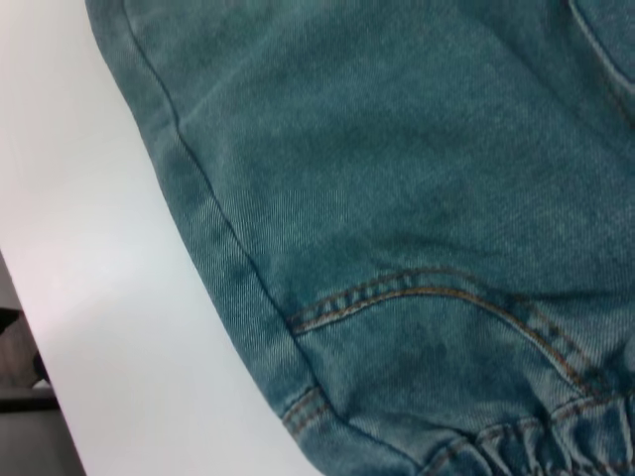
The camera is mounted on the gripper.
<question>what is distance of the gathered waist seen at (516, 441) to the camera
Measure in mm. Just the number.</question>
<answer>193</answer>
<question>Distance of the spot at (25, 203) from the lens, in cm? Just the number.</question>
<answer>29.9</answer>
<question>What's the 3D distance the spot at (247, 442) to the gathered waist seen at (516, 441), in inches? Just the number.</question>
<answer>4.0</answer>
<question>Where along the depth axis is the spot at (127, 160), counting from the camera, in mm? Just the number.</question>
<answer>283</answer>
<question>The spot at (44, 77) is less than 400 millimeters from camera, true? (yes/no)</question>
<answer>Yes.</answer>
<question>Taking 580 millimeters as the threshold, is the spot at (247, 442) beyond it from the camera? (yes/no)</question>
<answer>No.</answer>
